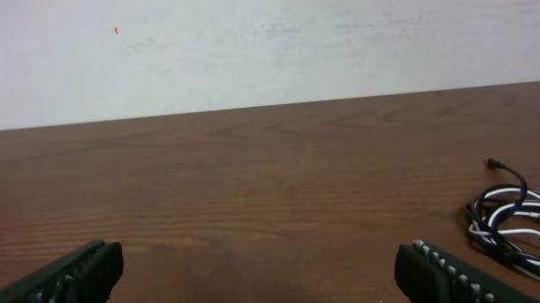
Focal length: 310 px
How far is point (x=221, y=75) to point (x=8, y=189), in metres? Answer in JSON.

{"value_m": 0.382}

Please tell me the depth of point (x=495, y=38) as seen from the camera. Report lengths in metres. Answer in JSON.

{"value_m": 0.602}

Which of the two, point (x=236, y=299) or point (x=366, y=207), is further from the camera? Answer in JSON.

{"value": "point (x=366, y=207)"}

